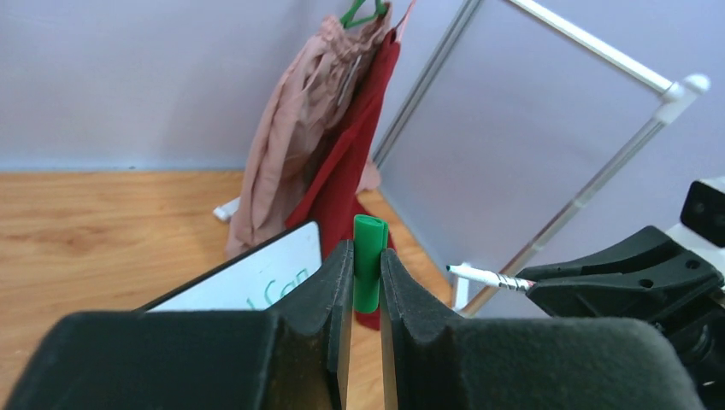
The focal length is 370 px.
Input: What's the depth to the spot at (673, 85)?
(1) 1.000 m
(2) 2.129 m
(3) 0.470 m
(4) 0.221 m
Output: 3
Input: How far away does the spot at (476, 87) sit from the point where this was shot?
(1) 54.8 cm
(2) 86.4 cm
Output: 2
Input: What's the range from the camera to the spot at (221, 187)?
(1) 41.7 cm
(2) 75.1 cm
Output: 2
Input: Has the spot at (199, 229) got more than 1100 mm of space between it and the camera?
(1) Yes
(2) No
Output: 2
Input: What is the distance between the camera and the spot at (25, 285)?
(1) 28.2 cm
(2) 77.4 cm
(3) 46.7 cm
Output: 3
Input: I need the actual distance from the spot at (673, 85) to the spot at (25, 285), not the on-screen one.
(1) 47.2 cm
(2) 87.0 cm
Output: 2
